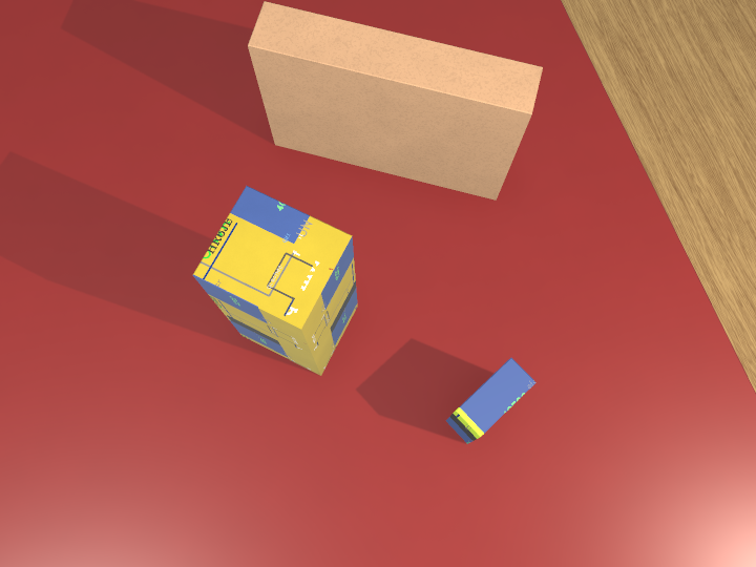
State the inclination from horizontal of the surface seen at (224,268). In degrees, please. 0
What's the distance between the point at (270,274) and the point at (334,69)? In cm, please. 21
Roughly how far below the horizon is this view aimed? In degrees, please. 74
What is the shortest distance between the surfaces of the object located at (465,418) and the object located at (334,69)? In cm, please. 19
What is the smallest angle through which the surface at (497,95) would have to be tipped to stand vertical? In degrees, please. 90
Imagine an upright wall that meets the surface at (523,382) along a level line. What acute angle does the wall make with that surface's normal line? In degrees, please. 0
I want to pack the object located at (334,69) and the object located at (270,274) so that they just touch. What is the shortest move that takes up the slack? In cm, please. 14
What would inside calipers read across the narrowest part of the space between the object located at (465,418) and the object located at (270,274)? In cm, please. 13
